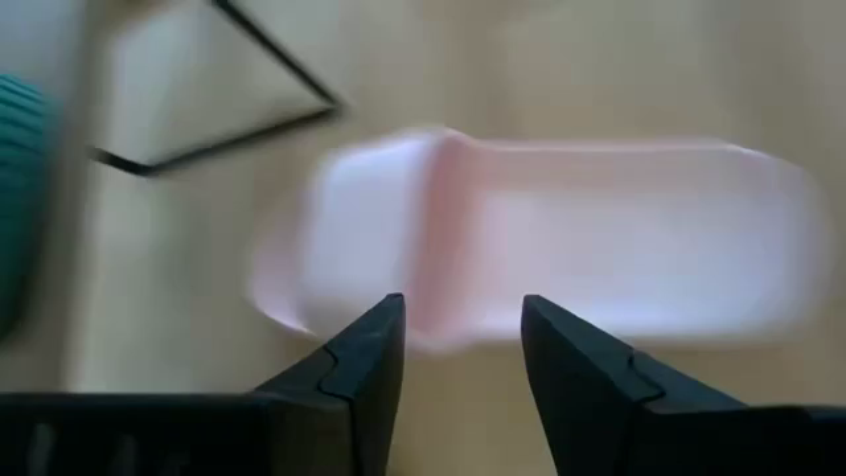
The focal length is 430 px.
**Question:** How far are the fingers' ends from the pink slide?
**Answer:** about 12.1 centimeters

